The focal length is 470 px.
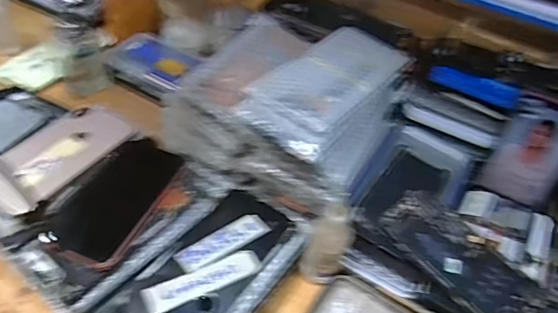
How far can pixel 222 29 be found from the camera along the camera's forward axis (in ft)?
2.150

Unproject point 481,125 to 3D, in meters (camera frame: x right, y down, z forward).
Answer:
(0.222, -0.033, 0.520)

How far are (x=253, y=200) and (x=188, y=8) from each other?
332 millimetres

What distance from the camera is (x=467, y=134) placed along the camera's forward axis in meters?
0.533

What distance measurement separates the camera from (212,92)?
1.494 feet

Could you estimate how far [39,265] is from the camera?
16.18 inches

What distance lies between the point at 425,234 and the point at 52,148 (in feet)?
1.257

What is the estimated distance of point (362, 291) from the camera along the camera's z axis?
451 millimetres

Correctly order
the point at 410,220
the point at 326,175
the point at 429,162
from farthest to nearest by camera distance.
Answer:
the point at 429,162 > the point at 410,220 > the point at 326,175

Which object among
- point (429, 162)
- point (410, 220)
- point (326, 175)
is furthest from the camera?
point (429, 162)

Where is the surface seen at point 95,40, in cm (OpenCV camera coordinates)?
(-23.1, -14.6, 59.5)

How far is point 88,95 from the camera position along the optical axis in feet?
2.074

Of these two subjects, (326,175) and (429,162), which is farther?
(429,162)

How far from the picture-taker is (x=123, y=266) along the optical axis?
1.374 feet

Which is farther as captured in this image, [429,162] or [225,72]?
[429,162]

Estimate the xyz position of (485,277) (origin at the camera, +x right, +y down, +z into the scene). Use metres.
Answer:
(0.189, 0.111, 0.434)

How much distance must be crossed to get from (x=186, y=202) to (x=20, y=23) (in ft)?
1.284

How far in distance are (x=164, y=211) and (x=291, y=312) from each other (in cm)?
15.5

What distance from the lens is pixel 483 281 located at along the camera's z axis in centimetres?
43.2

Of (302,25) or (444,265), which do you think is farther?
(302,25)

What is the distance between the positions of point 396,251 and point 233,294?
0.535 ft

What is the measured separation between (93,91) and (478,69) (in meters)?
0.477

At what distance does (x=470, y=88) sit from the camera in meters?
0.516
